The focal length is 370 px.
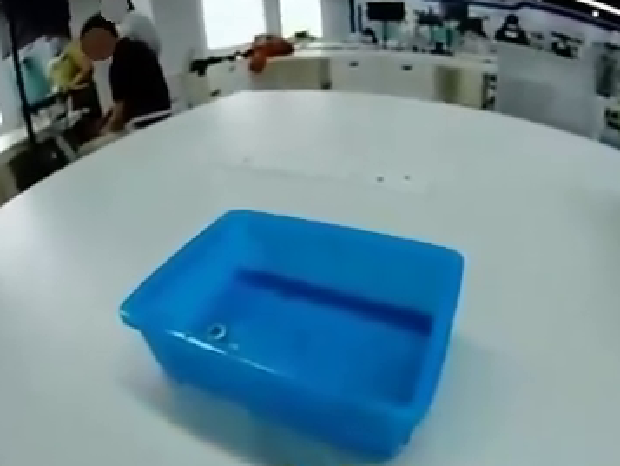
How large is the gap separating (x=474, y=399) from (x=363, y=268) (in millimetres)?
107

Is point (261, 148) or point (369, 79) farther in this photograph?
point (369, 79)

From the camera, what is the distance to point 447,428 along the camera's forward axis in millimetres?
161

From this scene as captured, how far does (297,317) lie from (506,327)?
0.143 metres

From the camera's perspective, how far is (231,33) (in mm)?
4892

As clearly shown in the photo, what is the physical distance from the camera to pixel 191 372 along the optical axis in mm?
186

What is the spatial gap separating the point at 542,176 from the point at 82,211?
64.7cm

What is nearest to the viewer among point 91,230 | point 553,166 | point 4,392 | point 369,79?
point 4,392

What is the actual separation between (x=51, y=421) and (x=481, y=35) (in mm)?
5755

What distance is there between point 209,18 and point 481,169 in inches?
208.58

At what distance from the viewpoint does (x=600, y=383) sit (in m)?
0.167

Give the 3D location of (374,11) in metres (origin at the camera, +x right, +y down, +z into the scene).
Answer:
(0.903, -3.273, 4.597)

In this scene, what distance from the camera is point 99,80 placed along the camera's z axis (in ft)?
6.742

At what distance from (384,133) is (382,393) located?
50.1 cm

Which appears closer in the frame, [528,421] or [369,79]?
[528,421]

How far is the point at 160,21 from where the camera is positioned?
3.204m

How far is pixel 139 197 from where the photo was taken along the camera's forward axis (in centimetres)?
44.5

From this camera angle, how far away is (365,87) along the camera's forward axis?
2.508 metres

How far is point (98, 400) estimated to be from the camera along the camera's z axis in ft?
0.603

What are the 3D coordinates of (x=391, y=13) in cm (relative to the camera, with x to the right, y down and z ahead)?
(113.6, -321.9, 452.3)

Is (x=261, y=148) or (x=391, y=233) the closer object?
(x=391, y=233)

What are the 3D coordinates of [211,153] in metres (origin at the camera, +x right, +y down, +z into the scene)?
(-0.156, -0.129, 0.563)

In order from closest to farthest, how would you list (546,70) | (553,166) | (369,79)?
(553,166), (546,70), (369,79)
